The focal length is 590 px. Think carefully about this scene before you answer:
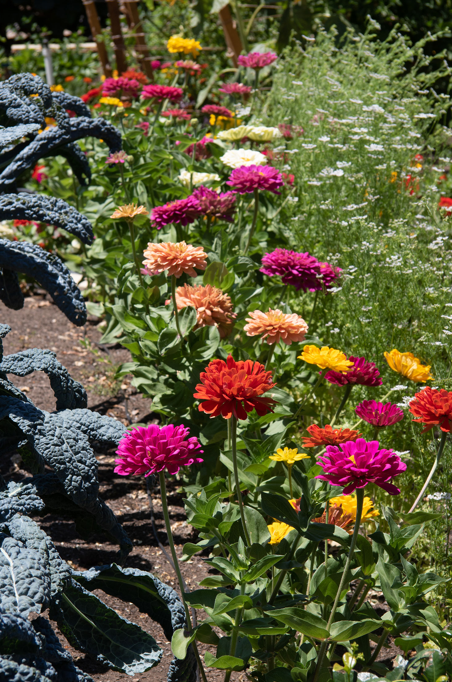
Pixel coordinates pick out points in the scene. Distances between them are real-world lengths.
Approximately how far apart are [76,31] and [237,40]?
6.68 m

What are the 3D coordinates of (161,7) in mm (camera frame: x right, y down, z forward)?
(-900, -4629, 8299)

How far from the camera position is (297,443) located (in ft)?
7.60

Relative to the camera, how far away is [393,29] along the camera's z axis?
4.17 m

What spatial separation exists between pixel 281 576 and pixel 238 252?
1.63m

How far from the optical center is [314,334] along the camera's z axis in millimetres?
2765

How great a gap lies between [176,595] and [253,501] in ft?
1.25

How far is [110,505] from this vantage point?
2292mm

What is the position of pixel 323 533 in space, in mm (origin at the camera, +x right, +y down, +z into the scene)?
(218, 430, 1324)

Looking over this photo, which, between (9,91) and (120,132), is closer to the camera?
(9,91)

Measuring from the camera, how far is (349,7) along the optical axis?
799 cm

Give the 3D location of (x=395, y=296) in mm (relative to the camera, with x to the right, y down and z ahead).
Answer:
(697, -182, 2442)

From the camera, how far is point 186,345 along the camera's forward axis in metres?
2.21

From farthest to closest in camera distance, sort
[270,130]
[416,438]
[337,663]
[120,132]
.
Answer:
[120,132]
[270,130]
[416,438]
[337,663]

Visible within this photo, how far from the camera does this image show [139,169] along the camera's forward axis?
3096mm

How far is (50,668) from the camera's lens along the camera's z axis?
3.63ft

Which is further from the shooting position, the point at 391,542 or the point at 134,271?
the point at 134,271

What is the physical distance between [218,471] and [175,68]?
3.95m

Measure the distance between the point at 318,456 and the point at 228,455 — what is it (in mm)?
498

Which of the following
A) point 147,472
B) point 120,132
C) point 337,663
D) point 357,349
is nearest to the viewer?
point 147,472

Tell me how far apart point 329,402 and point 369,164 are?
1428 millimetres

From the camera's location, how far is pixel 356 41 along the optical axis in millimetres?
6345
